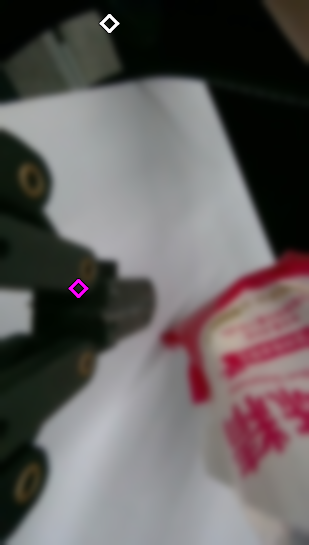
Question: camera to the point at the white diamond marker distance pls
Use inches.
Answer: The camera is 10.1 in from the point at the white diamond marker.

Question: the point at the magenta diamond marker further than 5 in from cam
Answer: No.

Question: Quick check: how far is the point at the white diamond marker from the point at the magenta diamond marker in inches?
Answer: 11.9 in or so.

